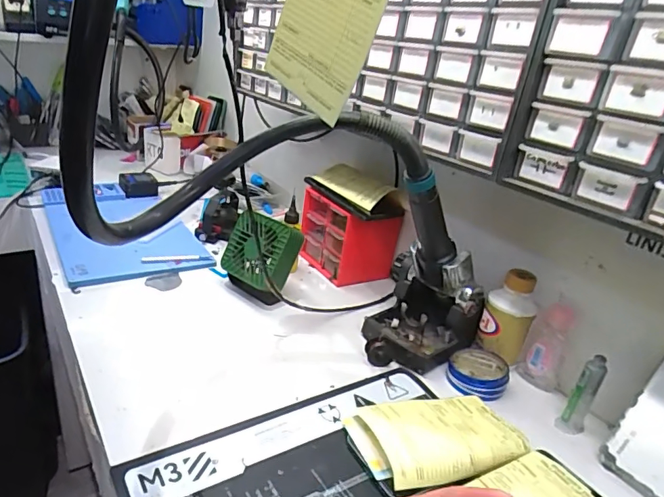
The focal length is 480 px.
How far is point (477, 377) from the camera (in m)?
0.536
